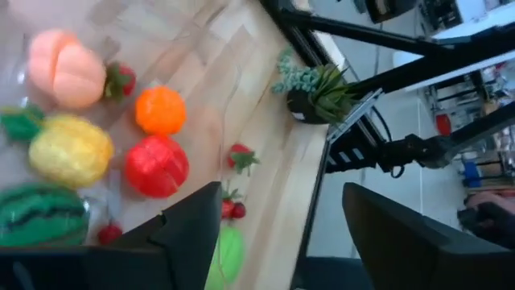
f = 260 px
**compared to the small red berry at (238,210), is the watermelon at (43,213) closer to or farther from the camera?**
Closer.

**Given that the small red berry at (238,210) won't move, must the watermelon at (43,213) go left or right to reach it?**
Right.

